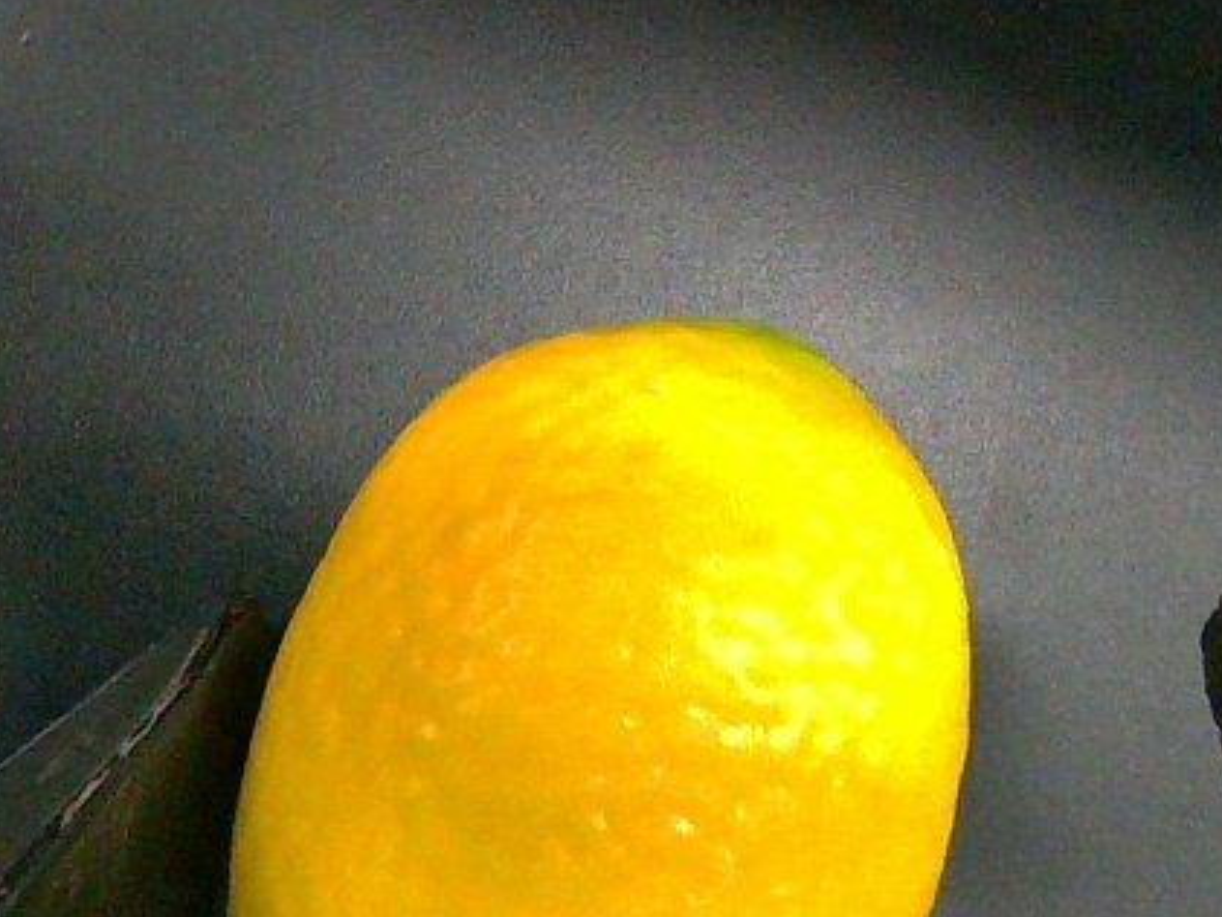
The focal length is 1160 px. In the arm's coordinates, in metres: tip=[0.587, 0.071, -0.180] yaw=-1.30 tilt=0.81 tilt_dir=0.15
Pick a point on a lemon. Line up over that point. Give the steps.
Lemon: at (605, 712)
Going straight down, the gripper lands at: (721, 636)
Gap right in the picture ≈ -0.013 m
Gap up in the picture ≈ -0.007 m
Picture right, in the arm's axes = (cos(yaw), sin(yaw)) = (cos(-1.30), sin(-1.30)) = (0.267, -0.964)
Picture up, in the arm's axes = (-sin(yaw), cos(yaw)) = (0.964, 0.267)
Move = gap right · picture right + gap up · picture up = -0.013 · (0.267, -0.964) + (-0.007) · (0.964, 0.267) = (-0.010, 0.011) m
Target = tip + move = (0.587, 0.071) + (-0.010, 0.011) = (0.577, 0.082) m
Length of the move = √((-0.010)² + 0.011²) = 0.015 m
Lined up to begin with (within 0.02 m)? 0.015 < 0.02, so yes
